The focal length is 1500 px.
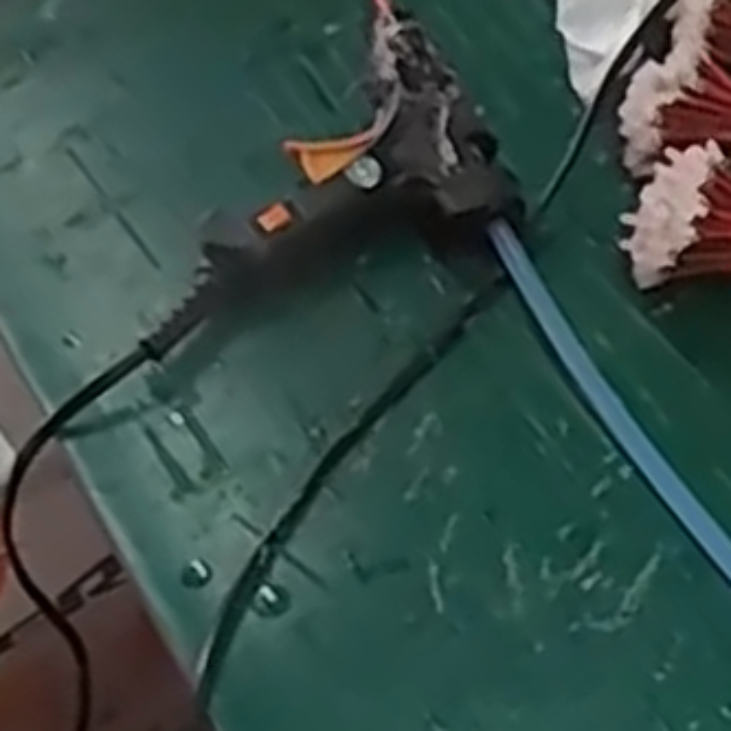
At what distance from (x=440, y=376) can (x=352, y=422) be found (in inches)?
1.32

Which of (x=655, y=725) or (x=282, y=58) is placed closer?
(x=655, y=725)

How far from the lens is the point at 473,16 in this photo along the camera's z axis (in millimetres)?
586

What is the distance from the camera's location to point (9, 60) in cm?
60.4

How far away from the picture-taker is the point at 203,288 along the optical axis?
50.7 centimetres

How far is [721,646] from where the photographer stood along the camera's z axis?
42.9cm

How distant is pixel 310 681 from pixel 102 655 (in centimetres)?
44.9

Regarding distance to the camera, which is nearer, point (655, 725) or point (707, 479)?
point (655, 725)

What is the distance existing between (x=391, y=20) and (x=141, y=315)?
0.148 metres

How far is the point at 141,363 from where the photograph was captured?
0.498 meters

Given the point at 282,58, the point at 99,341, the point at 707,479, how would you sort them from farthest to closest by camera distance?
1. the point at 282,58
2. the point at 99,341
3. the point at 707,479

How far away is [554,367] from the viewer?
491 mm

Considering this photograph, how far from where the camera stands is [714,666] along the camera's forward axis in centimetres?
42.4

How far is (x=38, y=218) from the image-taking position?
54.7cm

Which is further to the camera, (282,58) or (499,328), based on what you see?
(282,58)

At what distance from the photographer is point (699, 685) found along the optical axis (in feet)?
1.380

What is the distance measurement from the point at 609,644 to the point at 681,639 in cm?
2.1

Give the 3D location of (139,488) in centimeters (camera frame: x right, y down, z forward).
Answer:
(-7.0, 3.8, 47.0)

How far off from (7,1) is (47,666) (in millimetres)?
348

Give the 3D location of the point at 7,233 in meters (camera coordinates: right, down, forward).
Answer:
(-0.126, -0.046, 0.545)

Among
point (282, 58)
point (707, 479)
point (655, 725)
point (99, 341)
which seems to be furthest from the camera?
point (282, 58)

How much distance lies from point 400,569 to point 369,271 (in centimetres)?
11.7

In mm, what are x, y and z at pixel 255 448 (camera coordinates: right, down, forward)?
(-35, 27, 482)
